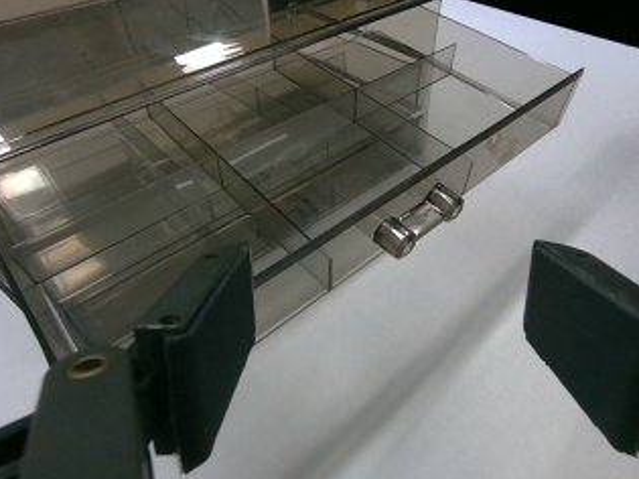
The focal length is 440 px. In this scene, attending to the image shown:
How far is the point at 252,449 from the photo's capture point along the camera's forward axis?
0.623 ft

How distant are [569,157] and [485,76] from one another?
4.85 inches

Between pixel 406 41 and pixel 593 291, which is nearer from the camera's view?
pixel 593 291

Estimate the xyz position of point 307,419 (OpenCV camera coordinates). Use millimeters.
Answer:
(-5, 80, 197)

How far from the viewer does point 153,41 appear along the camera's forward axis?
26.7 cm

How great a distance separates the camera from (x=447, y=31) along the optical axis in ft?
0.739

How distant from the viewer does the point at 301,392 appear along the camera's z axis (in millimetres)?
206

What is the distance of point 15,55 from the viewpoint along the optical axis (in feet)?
0.753

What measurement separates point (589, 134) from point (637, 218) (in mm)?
88

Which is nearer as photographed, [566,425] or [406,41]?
[566,425]

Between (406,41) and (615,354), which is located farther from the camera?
(406,41)

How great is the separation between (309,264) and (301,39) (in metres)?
0.119

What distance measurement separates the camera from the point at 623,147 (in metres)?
0.301

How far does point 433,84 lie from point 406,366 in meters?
0.151

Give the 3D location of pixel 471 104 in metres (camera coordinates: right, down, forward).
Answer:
(0.081, -0.072, 0.228)

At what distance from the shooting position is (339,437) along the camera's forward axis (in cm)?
19.0

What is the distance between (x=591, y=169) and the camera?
0.944ft

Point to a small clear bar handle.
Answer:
(418, 218)
